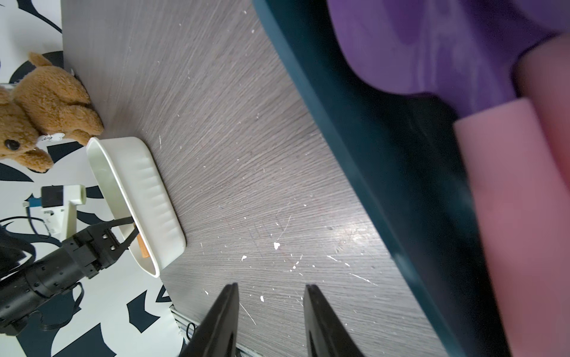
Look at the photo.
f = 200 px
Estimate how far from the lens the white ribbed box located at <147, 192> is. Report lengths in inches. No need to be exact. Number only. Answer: 13
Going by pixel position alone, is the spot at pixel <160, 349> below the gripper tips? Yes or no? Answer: yes
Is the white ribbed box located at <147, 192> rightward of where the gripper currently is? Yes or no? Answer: no
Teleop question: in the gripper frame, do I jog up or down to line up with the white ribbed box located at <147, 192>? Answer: down
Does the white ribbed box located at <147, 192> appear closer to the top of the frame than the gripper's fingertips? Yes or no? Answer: yes
